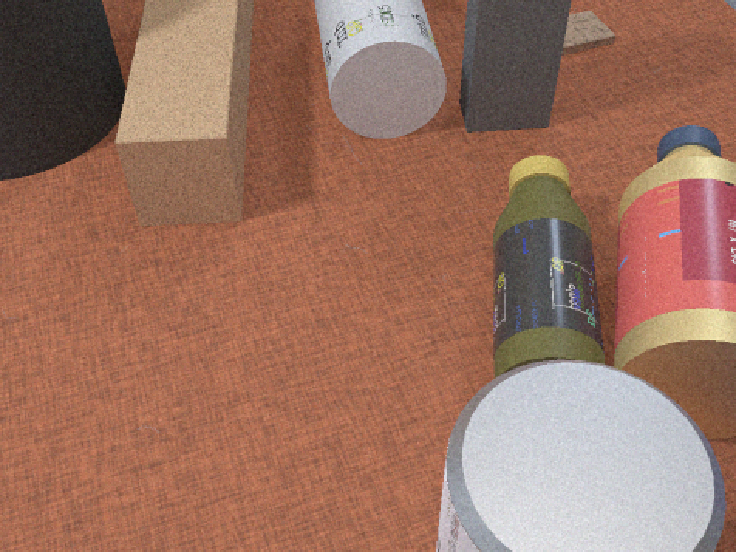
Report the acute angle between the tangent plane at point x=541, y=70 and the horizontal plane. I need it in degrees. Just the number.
90
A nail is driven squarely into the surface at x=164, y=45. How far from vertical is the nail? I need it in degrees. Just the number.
0
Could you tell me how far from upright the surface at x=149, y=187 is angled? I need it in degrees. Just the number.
0
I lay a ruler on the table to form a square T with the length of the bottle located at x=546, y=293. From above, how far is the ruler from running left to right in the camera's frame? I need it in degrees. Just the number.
6
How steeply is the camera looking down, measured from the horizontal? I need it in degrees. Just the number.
48
